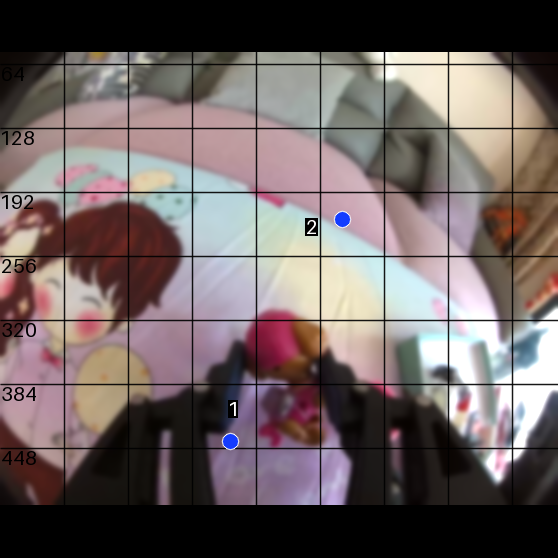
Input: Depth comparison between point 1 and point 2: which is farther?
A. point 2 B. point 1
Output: A
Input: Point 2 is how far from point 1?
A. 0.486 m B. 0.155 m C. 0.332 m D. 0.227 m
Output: C
